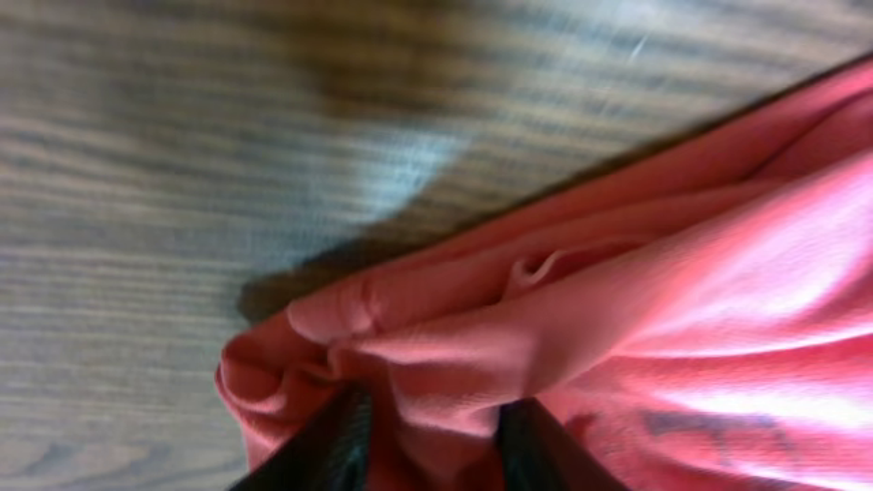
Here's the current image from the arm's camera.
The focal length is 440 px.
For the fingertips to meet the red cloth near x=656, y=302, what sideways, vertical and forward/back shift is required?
You'd move 1.5 inches to the right, 1.2 inches up and 0.3 inches back.
